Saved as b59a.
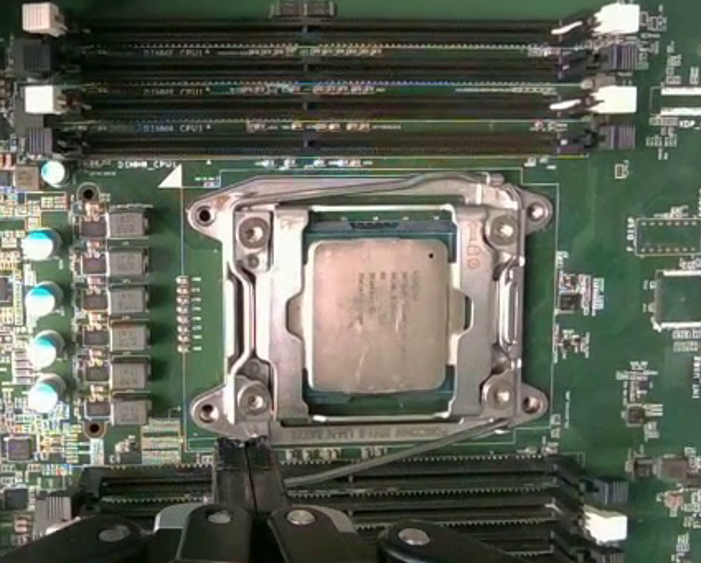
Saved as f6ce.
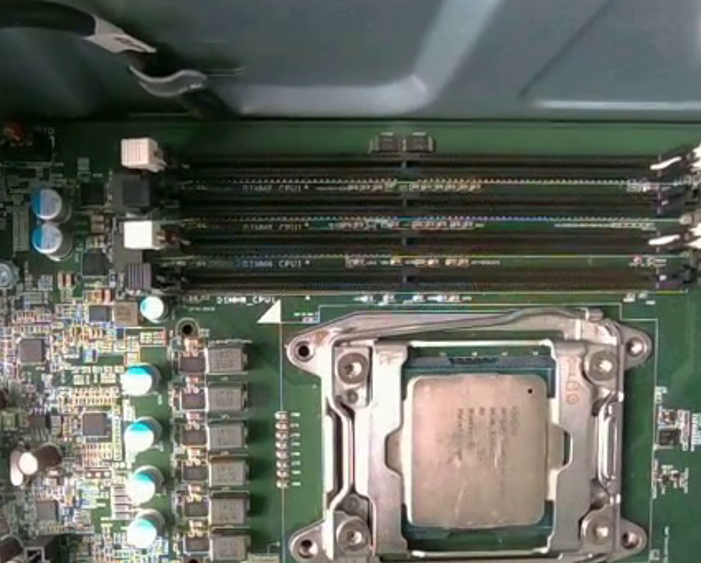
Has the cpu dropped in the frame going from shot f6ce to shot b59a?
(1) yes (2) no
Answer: (2) no
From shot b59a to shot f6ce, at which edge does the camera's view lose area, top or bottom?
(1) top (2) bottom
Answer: (2) bottom
